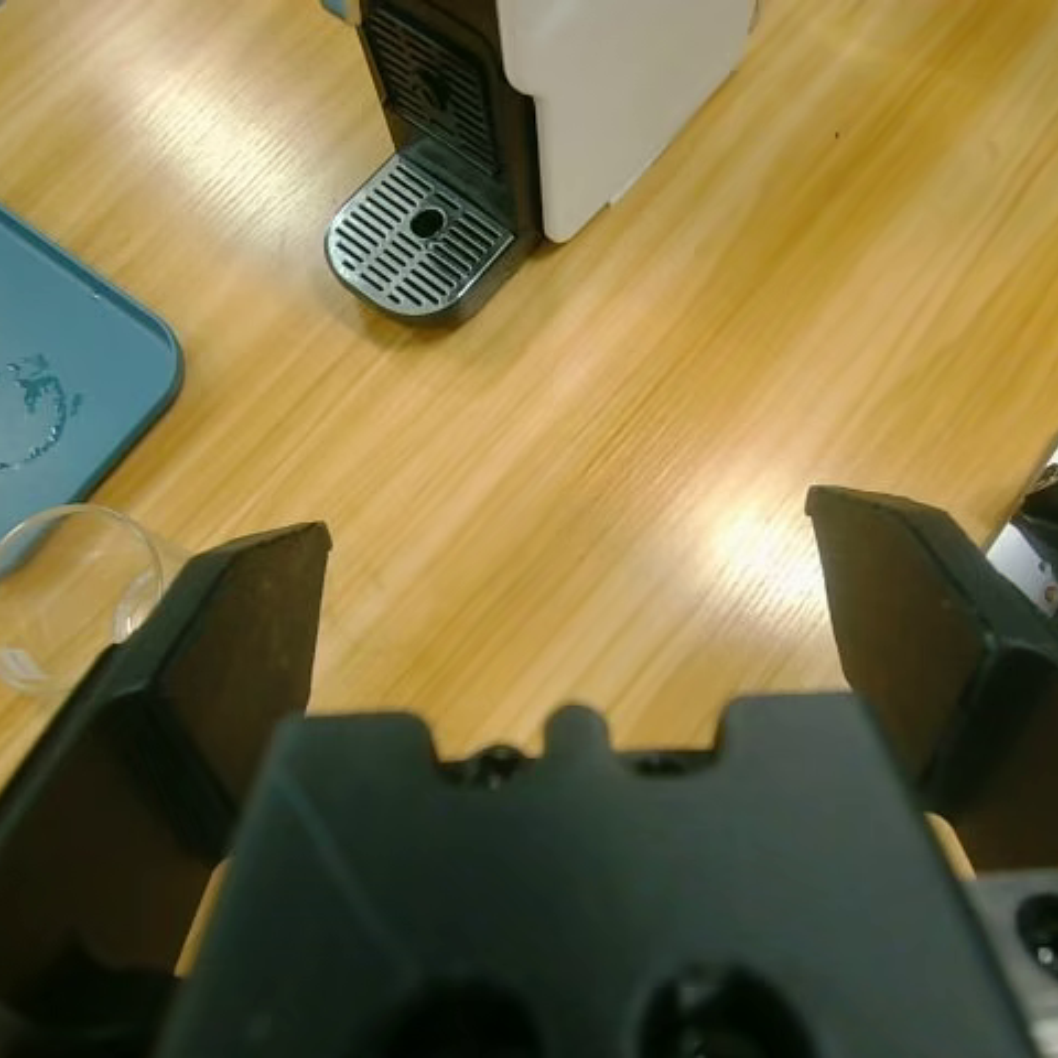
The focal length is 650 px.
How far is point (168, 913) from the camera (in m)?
0.078
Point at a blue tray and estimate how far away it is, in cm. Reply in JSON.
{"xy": [7, 373], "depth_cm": 34.8}
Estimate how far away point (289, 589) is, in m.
0.107
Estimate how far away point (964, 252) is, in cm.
36.4
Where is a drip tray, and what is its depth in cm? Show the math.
Location: (413, 247)
Endpoints: (347, 204), (476, 288)
Size in the image = √((476 - 347)² + (288 - 204)²) = 154 px
Real size ≈ 8.4 cm
Distance from the camera = focal length × real size / size in the image = 650 × 8.4 / 154 = 35.5 cm
